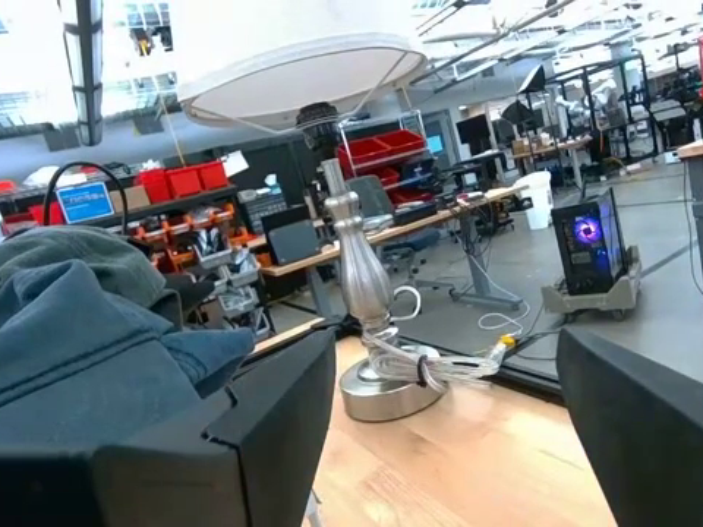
Q1. How far off is the surface at x=640, y=470 from the blue hat located at x=60, y=365 in cm? Write numbers in words.
A1. Twenty-two centimetres.

Q2. Range to the surface at x=69, y=294 in cm? Write numbers in words.
A2. Twenty-three centimetres.

Q3. Which is the far one, the blue hat located at x=60, y=365 or the surface at x=640, y=470?
A3. The blue hat located at x=60, y=365.

Q4. The surface at x=601, y=417 nearer to the lens than the surface at x=683, y=337?
A4. Yes.

